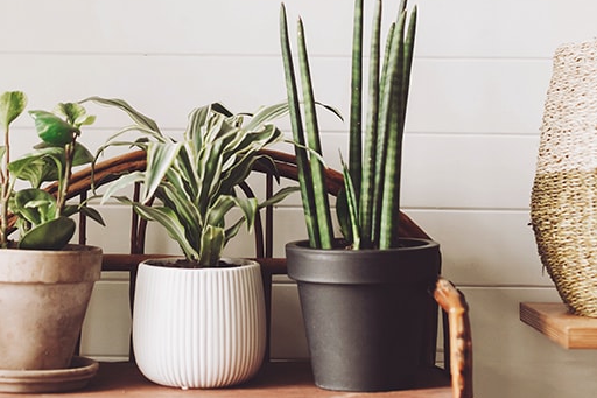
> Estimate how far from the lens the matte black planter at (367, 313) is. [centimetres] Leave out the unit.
149.9
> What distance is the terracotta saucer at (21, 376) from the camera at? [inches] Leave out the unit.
58.8
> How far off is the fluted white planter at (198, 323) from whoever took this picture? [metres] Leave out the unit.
1.521
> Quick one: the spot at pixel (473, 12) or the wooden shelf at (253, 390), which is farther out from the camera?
spot at pixel (473, 12)
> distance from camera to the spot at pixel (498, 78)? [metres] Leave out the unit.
1.818
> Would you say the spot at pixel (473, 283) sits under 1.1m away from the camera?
No.
